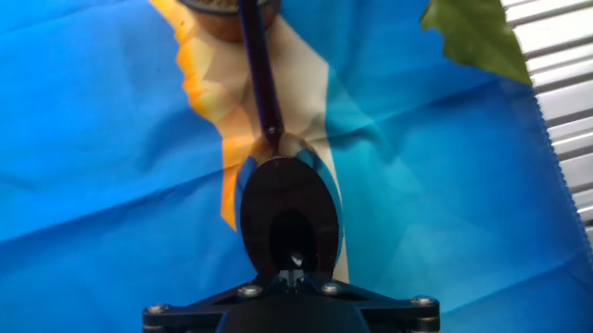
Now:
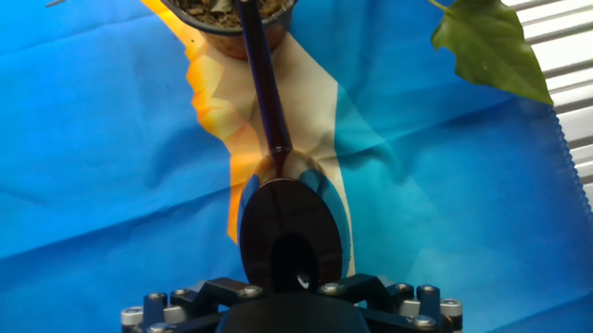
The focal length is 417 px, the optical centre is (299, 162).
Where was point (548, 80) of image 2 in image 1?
[529, 62]
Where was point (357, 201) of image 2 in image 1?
[347, 180]
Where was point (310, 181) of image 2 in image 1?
[306, 160]
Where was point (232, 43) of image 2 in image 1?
[225, 23]
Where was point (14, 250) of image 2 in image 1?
[6, 235]
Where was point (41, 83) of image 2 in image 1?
[27, 67]
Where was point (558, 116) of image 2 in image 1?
[537, 96]
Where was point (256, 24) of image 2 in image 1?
[251, 4]
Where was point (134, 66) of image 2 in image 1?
[123, 49]
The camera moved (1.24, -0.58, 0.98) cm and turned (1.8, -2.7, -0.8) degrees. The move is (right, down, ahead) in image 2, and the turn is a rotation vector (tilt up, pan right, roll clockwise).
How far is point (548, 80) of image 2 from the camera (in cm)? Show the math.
In image 1: (529, 62)
Lens distortion: small
With the camera's turn undone = (529, 62) rotated by (-1.8, 2.7, 0.8) degrees = (555, 77)
Parallax in x = 555 - 548 = 7 px, too small to triangulate
Depth ≈ 45.1 cm
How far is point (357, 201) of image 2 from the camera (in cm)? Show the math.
In image 1: (347, 180)
Lens distortion: small
With the camera's turn undone = (347, 180) rotated by (-1.8, 2.7, 0.8) degrees = (367, 194)
Parallax in x = 367 - 357 = 10 px
Pixels from centre = 367 - 299 = 68 px
Depth = (focal length × move right - pixels from centre × move ahead) / parallax = (417 × 1.24 - 68 × 0.98) / 10 = (517.08 - 66.64) / 10 = 450.44 / 10 = 45.0 cm
